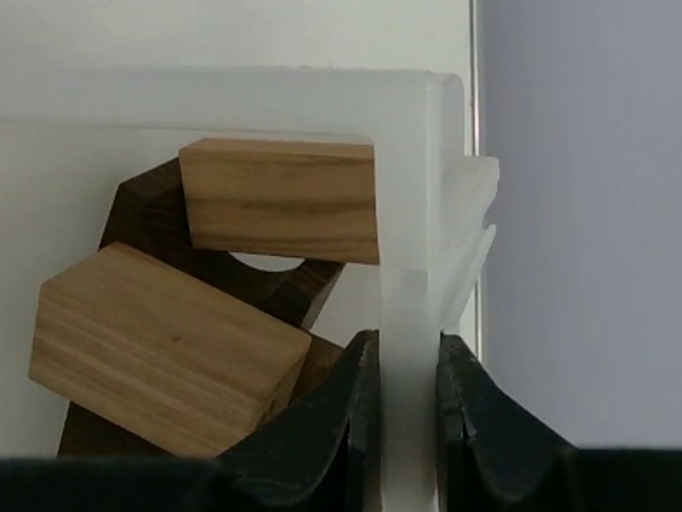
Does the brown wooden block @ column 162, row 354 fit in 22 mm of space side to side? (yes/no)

no

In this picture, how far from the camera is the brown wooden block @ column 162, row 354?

147 mm

